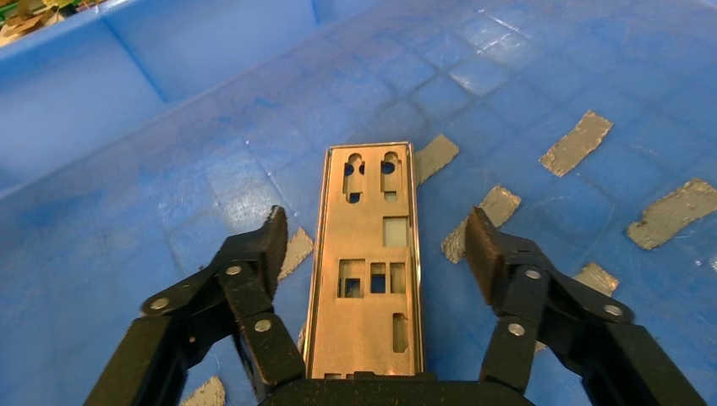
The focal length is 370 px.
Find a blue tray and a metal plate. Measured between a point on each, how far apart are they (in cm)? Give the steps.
Blue tray: at (128, 128), depth: about 28.6 cm
Metal plate: at (369, 261), depth: about 18.8 cm
Offset across the image: about 20.7 cm
Depth offset = 28.6 - 18.8 = 9.8 cm
Straight-line distance = sqrt(offset across the image^2 + depth offset^2) = sqrt(20.7^2 + 9.8^2) = 22.9 cm
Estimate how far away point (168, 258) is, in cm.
21.9
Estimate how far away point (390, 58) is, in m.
0.28
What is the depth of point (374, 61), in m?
0.28
